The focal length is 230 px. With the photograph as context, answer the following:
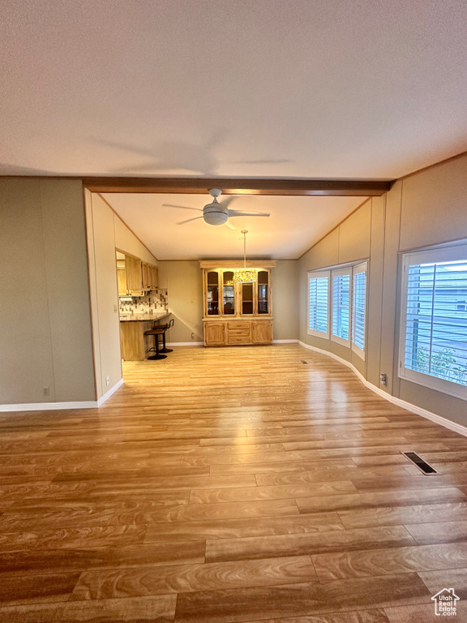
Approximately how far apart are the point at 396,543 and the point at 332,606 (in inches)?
22.1

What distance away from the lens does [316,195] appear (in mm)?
3203

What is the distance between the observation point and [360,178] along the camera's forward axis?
2885mm

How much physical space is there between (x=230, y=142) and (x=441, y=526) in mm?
3307

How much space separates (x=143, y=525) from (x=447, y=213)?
3813 mm

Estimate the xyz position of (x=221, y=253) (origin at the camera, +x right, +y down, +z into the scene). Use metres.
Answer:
(-0.31, -1.55, 6.06)

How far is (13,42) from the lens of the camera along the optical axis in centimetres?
129

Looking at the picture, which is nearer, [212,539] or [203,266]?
[212,539]

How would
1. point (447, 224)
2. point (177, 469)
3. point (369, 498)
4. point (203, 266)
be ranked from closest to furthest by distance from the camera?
point (369, 498) < point (177, 469) < point (447, 224) < point (203, 266)

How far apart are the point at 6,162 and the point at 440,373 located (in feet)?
17.1

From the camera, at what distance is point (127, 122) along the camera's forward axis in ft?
6.11

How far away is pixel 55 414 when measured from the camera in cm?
289

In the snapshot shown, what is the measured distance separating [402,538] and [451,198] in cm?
298

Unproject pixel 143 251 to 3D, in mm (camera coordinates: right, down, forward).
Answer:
(-2077, -1369, 5203)

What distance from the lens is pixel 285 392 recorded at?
3379mm

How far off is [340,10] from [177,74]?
38.1 inches

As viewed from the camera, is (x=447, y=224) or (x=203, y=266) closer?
(x=447, y=224)

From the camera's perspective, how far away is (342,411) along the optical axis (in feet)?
9.25

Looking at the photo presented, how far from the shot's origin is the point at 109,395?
3.34 m

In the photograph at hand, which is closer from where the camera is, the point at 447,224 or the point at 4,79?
the point at 4,79

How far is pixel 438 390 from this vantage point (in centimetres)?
252

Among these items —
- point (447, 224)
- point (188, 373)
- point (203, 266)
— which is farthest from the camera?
point (203, 266)

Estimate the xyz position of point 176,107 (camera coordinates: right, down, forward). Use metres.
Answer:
(-0.44, -1.55, 1.73)
